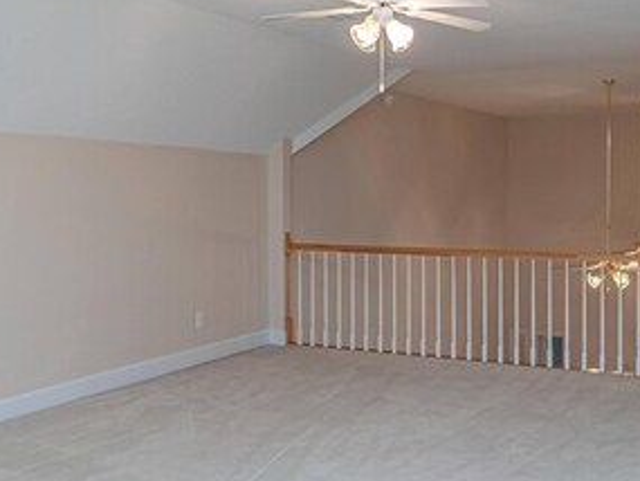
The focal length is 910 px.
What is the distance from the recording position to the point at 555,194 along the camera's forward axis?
39.6 ft

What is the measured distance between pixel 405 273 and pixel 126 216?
11.9 feet

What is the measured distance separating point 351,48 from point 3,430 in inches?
144

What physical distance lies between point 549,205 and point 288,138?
536 cm

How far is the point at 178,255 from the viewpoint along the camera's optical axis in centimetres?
692

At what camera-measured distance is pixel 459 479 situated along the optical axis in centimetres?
421

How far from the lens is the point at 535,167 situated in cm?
1221

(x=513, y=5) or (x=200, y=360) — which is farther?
(x=200, y=360)

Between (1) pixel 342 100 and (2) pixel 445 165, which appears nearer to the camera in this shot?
(1) pixel 342 100

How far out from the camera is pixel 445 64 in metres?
7.48

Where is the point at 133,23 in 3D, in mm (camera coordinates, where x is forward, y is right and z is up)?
(5357, -1077, 1257)

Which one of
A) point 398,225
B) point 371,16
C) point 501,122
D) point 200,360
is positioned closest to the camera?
point 371,16

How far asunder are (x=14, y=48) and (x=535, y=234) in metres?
8.67

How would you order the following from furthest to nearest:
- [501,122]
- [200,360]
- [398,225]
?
1. [501,122]
2. [398,225]
3. [200,360]

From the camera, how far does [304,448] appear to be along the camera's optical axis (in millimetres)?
4777

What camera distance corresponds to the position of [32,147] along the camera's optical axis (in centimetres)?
564

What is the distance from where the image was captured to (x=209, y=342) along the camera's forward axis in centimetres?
729

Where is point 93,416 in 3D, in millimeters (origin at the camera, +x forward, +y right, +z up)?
(5470, -1336, -1042)

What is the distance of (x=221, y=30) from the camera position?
5.94 metres

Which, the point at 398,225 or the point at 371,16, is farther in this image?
the point at 398,225

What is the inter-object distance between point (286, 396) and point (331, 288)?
237cm

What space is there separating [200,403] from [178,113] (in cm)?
206

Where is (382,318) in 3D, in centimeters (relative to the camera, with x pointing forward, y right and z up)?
(853, 59, -72)
